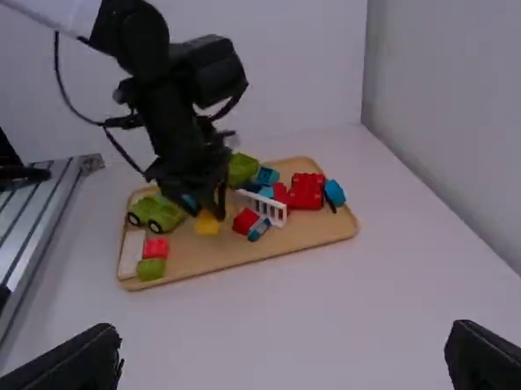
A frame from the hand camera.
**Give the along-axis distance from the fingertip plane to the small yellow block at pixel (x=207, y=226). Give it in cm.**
~37.5 centimeters

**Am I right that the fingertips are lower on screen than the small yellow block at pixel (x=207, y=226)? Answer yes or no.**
Yes

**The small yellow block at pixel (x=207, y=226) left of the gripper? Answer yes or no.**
Yes

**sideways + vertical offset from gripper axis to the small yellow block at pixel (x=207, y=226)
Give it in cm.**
Left 11.1 centimeters, then down 16.2 centimeters

